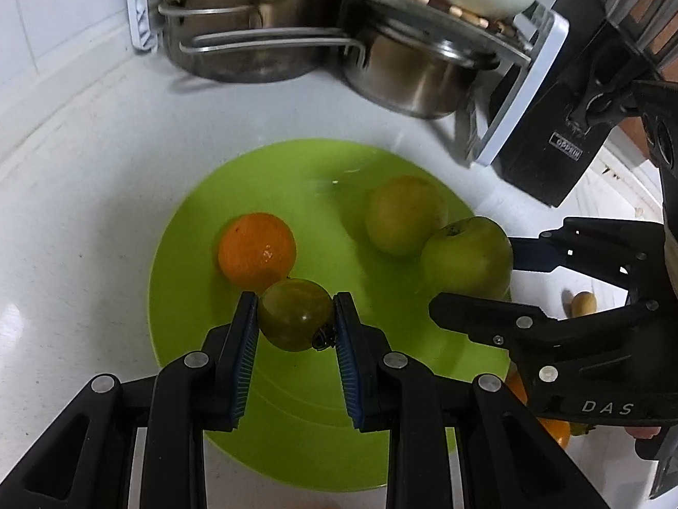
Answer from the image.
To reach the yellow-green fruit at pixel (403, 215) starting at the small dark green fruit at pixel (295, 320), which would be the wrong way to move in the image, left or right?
left

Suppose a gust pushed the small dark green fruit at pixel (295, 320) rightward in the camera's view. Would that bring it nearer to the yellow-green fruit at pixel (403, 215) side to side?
yes

